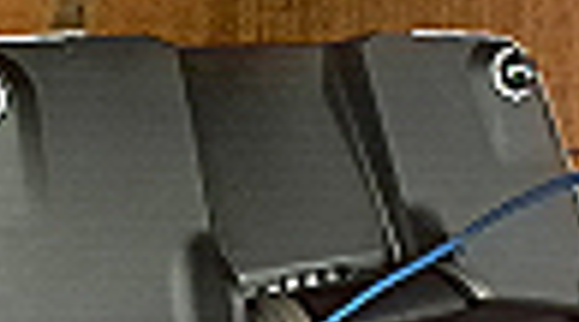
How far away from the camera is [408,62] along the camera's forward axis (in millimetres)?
568

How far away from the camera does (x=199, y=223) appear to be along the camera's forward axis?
421 mm

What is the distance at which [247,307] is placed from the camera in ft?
1.230

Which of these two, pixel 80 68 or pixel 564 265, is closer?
pixel 80 68

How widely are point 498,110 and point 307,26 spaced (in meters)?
0.362

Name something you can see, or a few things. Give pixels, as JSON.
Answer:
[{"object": "blue cable", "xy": [438, 259]}]

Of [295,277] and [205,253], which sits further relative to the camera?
[295,277]

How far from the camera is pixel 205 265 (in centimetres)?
40.7

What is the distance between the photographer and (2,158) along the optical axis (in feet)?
1.264

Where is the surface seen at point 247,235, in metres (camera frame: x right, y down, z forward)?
(-0.037, 0.065, 0.462)

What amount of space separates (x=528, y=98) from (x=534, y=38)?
517 millimetres

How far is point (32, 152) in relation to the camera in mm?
395

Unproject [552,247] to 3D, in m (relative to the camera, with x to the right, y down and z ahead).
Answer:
(0.264, 0.089, 0.570)

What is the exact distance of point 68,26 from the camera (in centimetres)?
69.7

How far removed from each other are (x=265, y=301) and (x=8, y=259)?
0.610 feet

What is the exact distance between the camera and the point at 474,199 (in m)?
0.546

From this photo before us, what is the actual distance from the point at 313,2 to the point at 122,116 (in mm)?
519

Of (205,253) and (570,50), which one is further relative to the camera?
(570,50)
